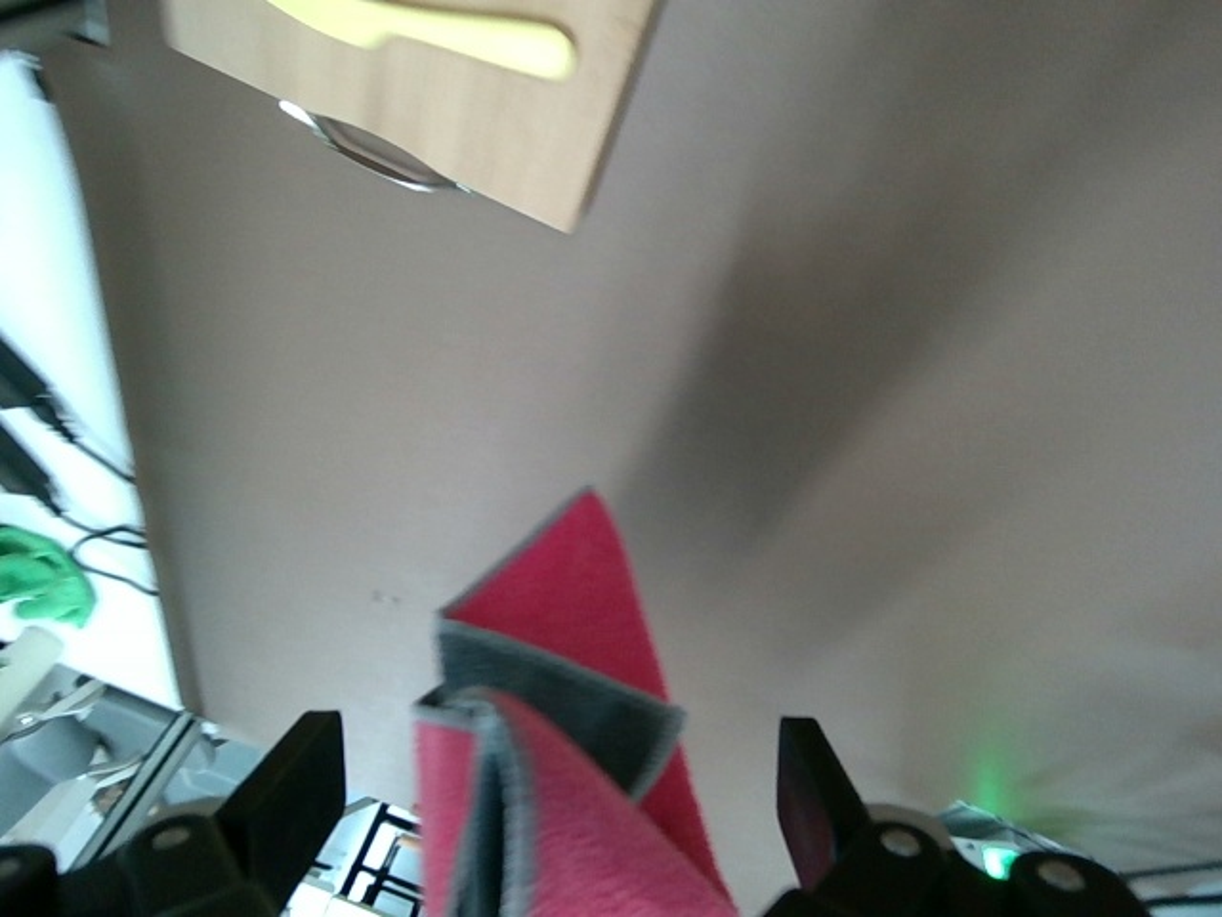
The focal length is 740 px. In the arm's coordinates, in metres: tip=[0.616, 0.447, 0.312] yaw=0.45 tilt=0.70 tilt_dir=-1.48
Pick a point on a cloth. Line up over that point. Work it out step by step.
Cloth: at (558, 797)
Going straight down, the gripper lands at: (567, 730)
Gap right in the image ~ 0.002 m
Gap up in the image ~ -0.002 m
Image right, in the arm's axes = (cos(yaw), sin(yaw)) = (cos(0.45), sin(0.45)) = (0.900, 0.435)
Image up, in the arm's axes = (-sin(yaw), cos(yaw)) = (-0.435, 0.900)
Move = gap right * image right + gap up * image up = 0.002 * (0.900, 0.435) + (-0.002) * (-0.435, 0.900) = (0.003, -0.001) m
New position = tip + move = (0.616, 0.447) + (0.003, -0.001) = (0.619, 0.446) m
Distance to move = sqrt(0.003**2 + (-0.001)**2) = 0.003 m
Lined up already (within 0.02 m)? 0.003 < 0.02, so yes
